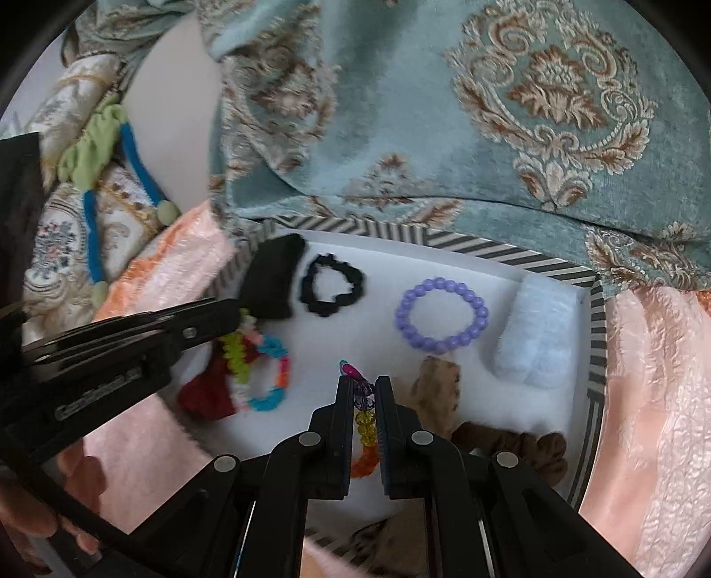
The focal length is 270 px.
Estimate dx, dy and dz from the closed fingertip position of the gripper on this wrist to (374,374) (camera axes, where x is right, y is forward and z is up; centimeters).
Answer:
(1.0, 6.0, -0.4)

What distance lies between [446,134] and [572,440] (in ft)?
0.887

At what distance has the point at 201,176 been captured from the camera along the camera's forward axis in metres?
0.480

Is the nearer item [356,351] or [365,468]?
[365,468]

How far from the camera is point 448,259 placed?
0.726 ft

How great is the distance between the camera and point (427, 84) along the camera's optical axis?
0.189m

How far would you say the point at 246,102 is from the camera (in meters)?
0.238

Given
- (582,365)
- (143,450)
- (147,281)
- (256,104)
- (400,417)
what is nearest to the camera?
(400,417)

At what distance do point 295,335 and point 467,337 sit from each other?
5.41 inches

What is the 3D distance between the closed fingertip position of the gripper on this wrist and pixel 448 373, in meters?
0.053

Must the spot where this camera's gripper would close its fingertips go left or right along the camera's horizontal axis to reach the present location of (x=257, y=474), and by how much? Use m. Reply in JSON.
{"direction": "left", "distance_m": 0.029}

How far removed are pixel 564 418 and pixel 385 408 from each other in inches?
5.25

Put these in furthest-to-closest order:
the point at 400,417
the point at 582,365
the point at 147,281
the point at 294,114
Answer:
the point at 147,281, the point at 294,114, the point at 582,365, the point at 400,417

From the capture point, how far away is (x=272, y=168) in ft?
1.015

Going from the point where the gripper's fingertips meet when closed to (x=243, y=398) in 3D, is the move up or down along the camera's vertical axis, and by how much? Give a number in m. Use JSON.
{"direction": "down", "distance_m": 0.030}

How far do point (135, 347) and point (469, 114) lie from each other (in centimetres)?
29.0

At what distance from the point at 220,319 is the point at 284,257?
0.140 m

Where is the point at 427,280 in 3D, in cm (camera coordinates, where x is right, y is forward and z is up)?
(5.6, 21.7, 2.9)

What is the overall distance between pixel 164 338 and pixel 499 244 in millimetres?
214

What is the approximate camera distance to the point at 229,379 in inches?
8.45

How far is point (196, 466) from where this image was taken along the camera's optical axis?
172 millimetres

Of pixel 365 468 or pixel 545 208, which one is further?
pixel 545 208

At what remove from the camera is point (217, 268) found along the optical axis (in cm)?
32.3

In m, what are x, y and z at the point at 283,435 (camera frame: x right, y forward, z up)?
(-0.053, 0.177, -0.085)

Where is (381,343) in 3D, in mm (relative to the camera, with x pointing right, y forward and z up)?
(17, 202, -21)

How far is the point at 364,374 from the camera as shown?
0.626 ft
